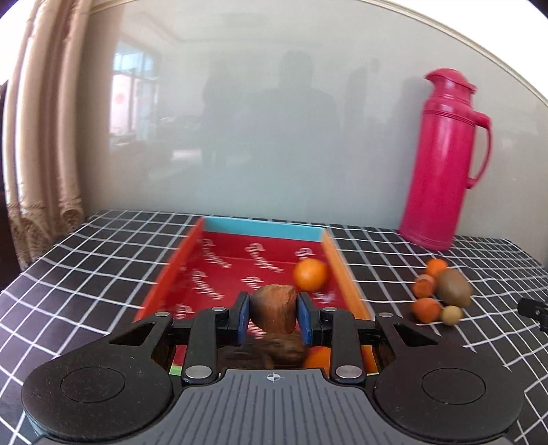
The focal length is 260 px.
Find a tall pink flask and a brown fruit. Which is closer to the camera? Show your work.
Tall pink flask: pixel (440, 182), depth ≈ 41.5 cm
Brown fruit: pixel (273, 305), depth ≈ 12.9 cm
Compare the depths: 12.9 < 41.5
Closer to the camera: brown fruit
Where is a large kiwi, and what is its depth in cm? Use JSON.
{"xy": [453, 289], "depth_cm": 26.5}
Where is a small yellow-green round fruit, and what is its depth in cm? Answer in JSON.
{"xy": [451, 314], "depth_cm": 23.6}
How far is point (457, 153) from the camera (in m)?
0.383
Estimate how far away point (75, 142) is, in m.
0.459
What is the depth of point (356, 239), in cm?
46.0
